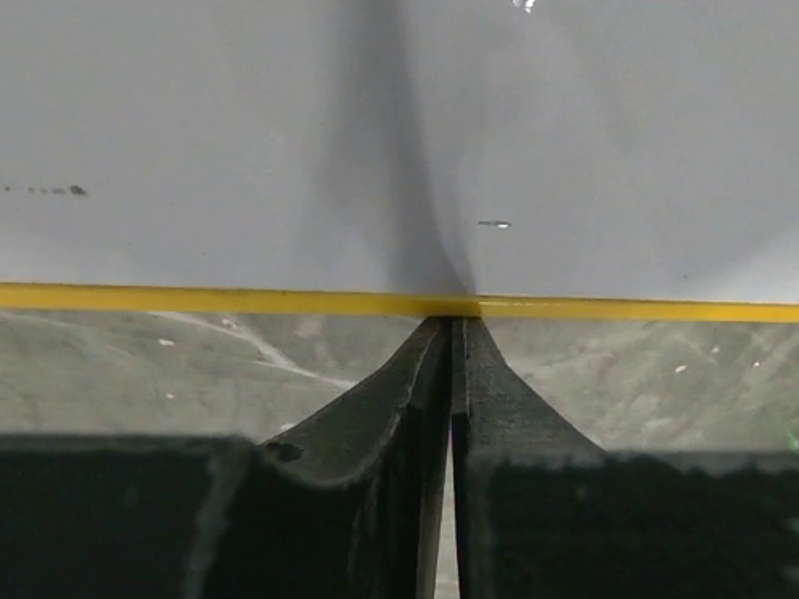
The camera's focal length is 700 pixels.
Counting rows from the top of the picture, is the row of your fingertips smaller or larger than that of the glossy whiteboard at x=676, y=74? larger
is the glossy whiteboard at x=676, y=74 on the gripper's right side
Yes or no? yes
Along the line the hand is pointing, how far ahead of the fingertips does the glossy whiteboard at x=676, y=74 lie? approximately 0.006 m
